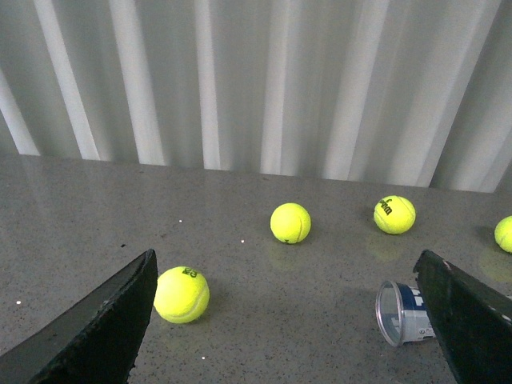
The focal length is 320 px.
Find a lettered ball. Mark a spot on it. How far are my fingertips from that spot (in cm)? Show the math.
Where the fingertips would meet: pixel (283, 263), depth ≈ 10.2 cm
Lettered ball: pixel (395, 212), depth ≈ 53.7 cm
Ahead = object depth - fingertip depth = 53.7 - 10.2 = 43.5 cm
Right of the fingertips ≈ 22.7 cm
Down from the fingertips ≈ 0.5 cm
Distance = √(ahead² + right² + down²) = √(43.5² + 22.7² + 0.5²) = 49.1 cm
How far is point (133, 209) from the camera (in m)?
0.59
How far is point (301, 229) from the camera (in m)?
0.51
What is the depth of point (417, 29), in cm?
57.2
